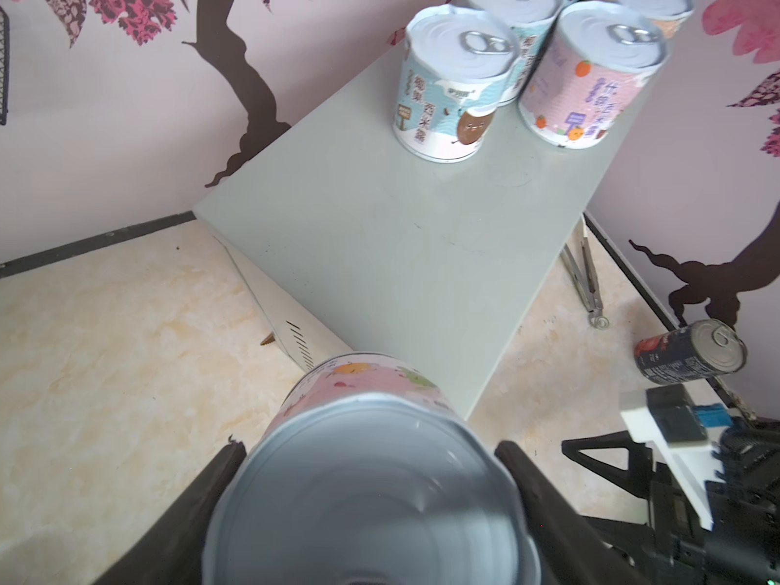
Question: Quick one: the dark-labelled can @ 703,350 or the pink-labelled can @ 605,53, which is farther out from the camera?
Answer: dark-labelled can

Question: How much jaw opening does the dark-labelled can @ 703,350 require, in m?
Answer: 0.074

